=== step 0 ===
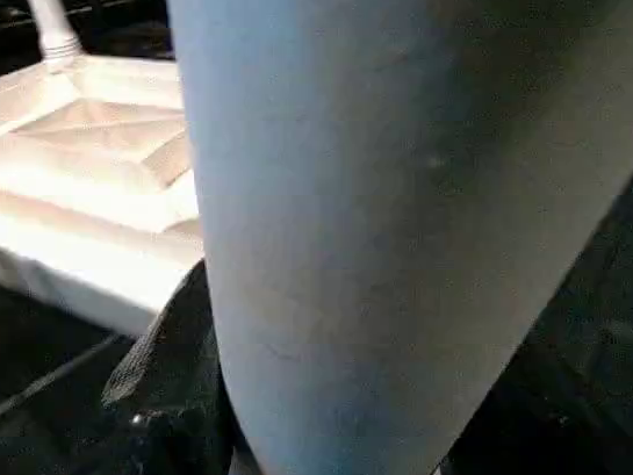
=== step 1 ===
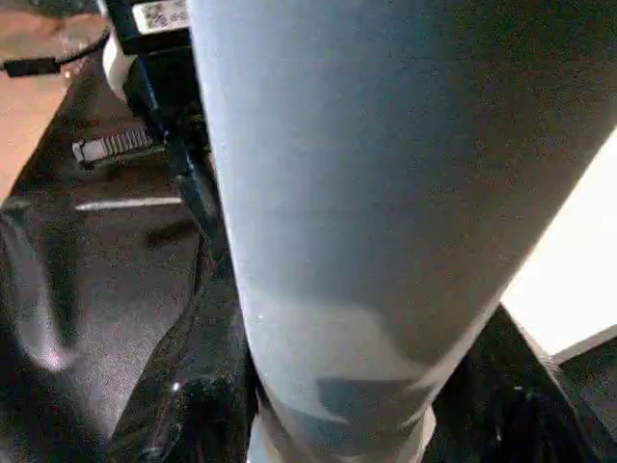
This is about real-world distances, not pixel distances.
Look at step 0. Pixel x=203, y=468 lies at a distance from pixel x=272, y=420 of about 1.2 cm.
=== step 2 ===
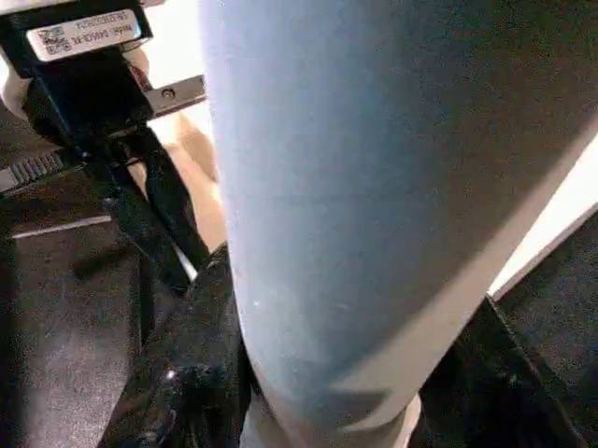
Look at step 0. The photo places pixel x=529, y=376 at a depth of 7.1 cm.
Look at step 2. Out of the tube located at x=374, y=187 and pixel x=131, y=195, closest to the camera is the tube located at x=374, y=187.
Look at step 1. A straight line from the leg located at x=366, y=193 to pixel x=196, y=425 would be 4.5 cm long.
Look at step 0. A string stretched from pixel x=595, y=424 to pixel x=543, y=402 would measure 0.6 cm.
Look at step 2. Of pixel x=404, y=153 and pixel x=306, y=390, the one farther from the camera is pixel x=306, y=390.
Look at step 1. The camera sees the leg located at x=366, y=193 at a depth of 4.5 cm.
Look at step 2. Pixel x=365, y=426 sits 7.9 cm from the camera.
